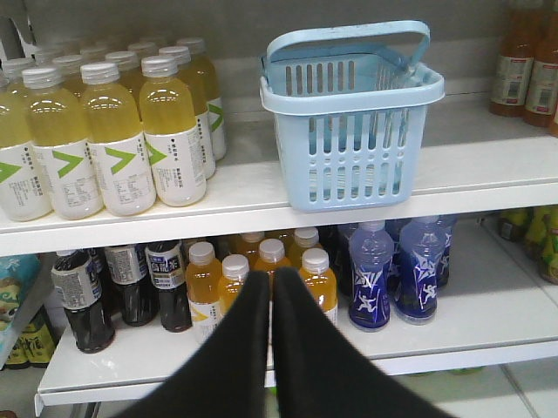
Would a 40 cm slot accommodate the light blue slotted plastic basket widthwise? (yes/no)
Yes.

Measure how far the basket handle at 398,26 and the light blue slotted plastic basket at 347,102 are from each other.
~8.9 cm.

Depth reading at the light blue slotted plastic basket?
~43.2 cm.

